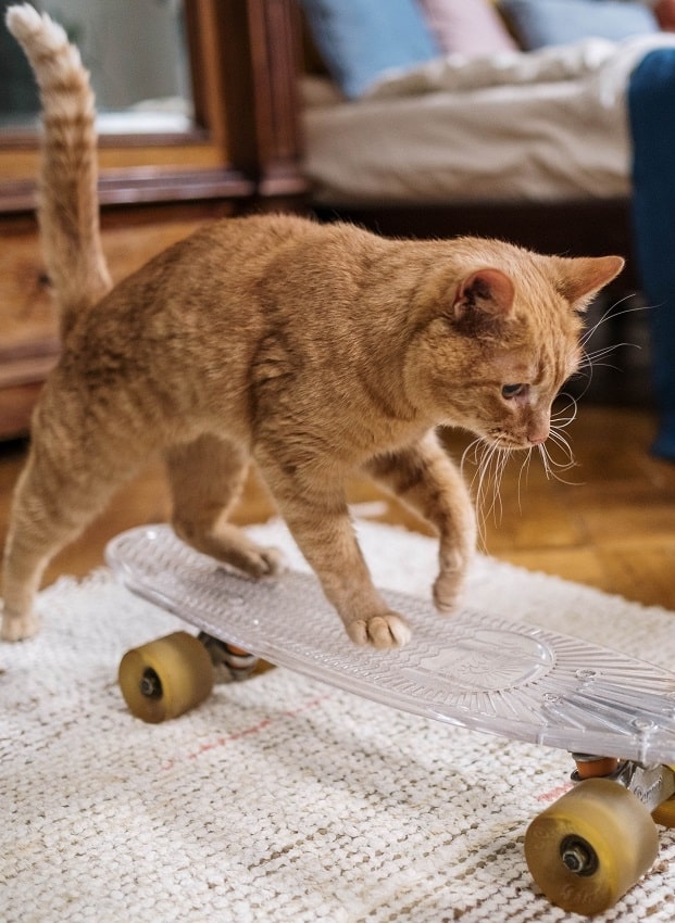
[request] For a two-finger grasp, how wide is the skateboard wheel at pixel (590, 846)? [cm] Roughly is fine.
[reply] Just about 5 cm.
